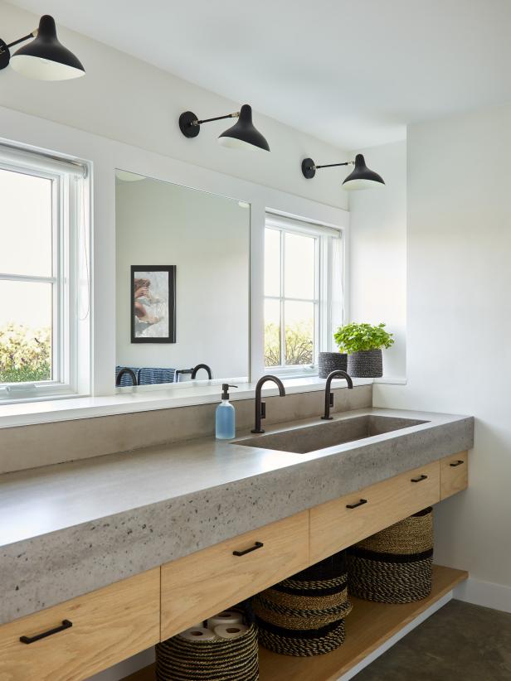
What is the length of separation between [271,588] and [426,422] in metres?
1.11

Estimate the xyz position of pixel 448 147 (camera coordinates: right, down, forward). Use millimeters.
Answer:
(1011, -1015, 3320)

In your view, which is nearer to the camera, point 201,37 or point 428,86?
point 201,37

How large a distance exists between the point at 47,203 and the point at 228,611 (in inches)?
64.4

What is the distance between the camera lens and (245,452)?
222 centimetres

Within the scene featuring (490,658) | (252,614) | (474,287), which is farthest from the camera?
(474,287)

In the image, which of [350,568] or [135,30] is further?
[350,568]

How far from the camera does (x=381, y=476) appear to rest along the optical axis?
8.04 ft

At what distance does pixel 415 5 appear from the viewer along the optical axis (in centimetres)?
216

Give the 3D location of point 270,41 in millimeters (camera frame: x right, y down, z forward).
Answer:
(59, -1143, 2422)

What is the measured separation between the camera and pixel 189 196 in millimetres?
2807

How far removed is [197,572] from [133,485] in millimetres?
290

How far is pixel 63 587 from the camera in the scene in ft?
4.43

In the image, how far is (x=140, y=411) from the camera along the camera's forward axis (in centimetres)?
230

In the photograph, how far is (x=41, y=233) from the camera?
236 centimetres

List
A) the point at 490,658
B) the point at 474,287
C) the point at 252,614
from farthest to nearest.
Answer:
1. the point at 474,287
2. the point at 490,658
3. the point at 252,614

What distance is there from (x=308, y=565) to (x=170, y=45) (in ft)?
6.50

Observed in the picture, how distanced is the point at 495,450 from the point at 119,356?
1.92 m

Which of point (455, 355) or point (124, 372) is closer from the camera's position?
point (124, 372)

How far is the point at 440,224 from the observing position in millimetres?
3355

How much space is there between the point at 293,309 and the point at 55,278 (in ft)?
5.03

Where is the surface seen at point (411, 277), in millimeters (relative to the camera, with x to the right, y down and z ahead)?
(853, -346, 3457)

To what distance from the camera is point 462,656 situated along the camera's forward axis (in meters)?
2.71
